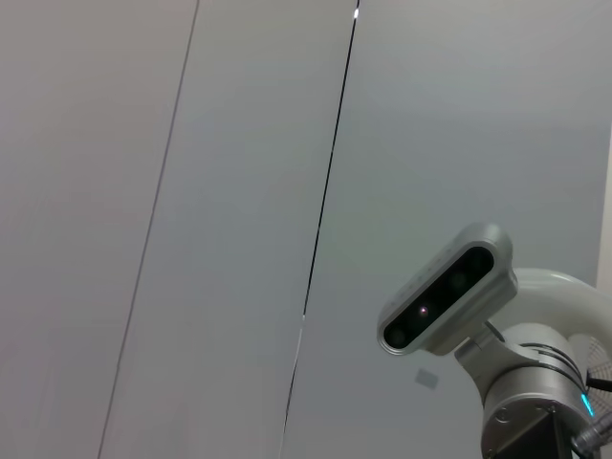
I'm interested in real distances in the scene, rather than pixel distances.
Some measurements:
Q: distance between pixel (146, 47) and pixel (38, 27)?
Answer:
4.7 inches
camera to pixel (204, 40) distance pls
Answer:
24.2 inches
How far is pixel (204, 40) to pixel (146, 354)?
Answer:
12.9 inches
Pixel (401, 73) — depth?
Answer:
36.3 inches
